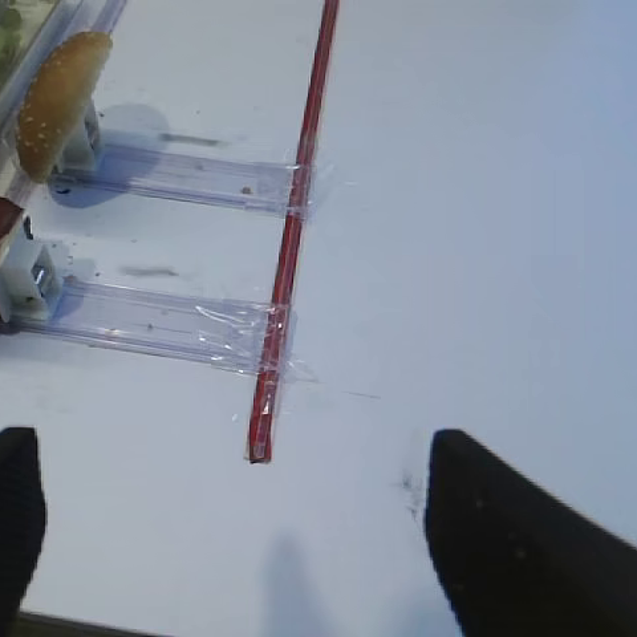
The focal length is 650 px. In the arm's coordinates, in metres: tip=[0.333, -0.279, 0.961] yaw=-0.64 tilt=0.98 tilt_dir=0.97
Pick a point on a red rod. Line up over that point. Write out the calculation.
Red rod: pixel (268, 378)
Where the gripper would land: (251, 624)
Error right in the picture ~ 0.010 m
Error up in the picture ~ 0.109 m
Picture right, in the arm's axes = (cos(yaw), sin(yaw)) = (cos(-0.64), sin(-0.64)) = (0.802, -0.597)
Picture up, in the arm's axes = (-sin(yaw), cos(yaw)) = (0.597, 0.802)
Move = error right * picture right + error up * picture up = 0.010 * (0.802, -0.597) + 0.109 * (0.597, 0.802) = (0.073, 0.081) m
Goal = tip + move = (0.333, -0.279) + (0.073, 0.081) = (0.406, -0.198) m
Distance to move = sqrt(0.073**2 + 0.081**2) = 0.109 m
Lined up before moving (within 0.02 m)? 0.109 >= 0.02, so no
